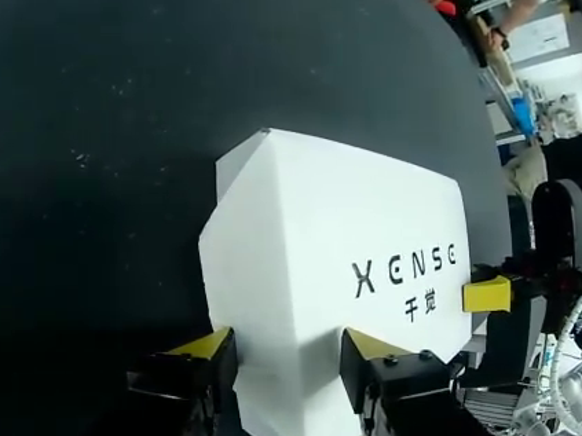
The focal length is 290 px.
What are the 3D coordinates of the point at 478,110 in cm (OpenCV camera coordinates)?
(39.9, -23.4, 49.6)

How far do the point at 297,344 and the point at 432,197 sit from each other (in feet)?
0.481

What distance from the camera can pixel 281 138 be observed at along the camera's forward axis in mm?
111

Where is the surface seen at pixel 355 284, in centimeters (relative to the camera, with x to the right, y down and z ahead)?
(2.9, 2.9, 12.5)

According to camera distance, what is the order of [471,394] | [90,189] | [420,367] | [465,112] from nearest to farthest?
[420,367] → [90,189] → [465,112] → [471,394]

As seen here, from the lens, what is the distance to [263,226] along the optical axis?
10.9cm

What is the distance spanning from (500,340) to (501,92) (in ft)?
3.981

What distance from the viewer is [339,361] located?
113 millimetres

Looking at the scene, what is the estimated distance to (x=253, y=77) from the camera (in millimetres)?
160

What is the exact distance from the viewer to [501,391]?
4.032 ft

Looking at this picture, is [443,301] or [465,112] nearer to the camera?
[443,301]

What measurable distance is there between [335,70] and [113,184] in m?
0.180

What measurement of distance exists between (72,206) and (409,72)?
35.0 cm

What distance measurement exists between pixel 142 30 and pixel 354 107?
0.529ft

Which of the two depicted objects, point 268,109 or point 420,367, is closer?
point 420,367

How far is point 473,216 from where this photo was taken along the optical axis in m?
0.347

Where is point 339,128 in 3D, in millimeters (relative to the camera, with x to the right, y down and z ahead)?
(34, -63, 196)

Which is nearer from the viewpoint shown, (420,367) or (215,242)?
(420,367)

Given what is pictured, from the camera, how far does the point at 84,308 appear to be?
0.091m

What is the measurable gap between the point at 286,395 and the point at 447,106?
0.420 meters

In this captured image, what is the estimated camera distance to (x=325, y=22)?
0.215 metres

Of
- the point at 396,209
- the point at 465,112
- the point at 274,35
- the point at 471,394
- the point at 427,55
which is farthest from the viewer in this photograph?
the point at 471,394

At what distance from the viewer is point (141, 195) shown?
114 mm
